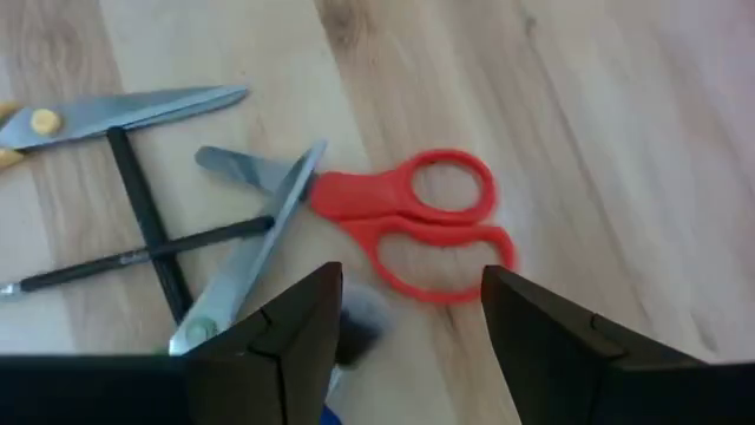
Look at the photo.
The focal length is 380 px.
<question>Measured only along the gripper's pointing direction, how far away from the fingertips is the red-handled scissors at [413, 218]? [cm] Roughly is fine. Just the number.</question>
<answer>4</answer>
